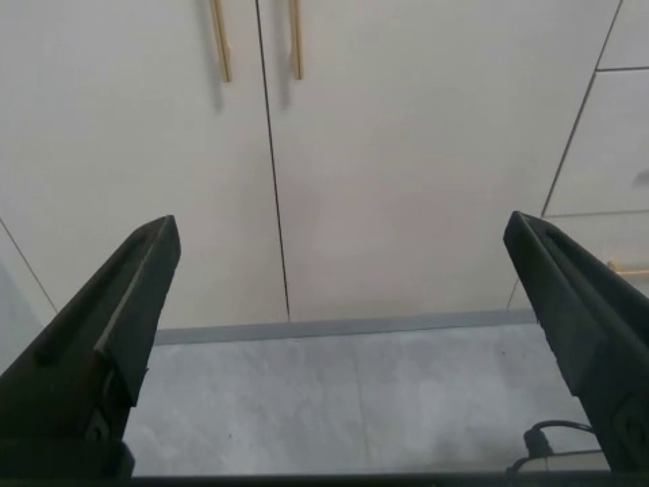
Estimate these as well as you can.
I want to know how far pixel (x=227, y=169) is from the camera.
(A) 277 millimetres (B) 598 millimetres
(B)

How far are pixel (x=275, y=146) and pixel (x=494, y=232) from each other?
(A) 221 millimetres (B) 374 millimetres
(B)

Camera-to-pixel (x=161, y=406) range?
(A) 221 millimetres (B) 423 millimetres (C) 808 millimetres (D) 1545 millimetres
(C)

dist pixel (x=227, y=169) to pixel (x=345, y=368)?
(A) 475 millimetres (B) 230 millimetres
(A)

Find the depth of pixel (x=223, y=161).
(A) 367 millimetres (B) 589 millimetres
(B)

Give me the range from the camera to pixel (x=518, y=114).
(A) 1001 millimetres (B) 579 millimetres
(B)

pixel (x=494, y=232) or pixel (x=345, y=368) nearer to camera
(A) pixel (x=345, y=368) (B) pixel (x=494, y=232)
(B)

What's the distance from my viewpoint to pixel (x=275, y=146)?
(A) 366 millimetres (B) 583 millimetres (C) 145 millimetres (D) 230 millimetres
(B)

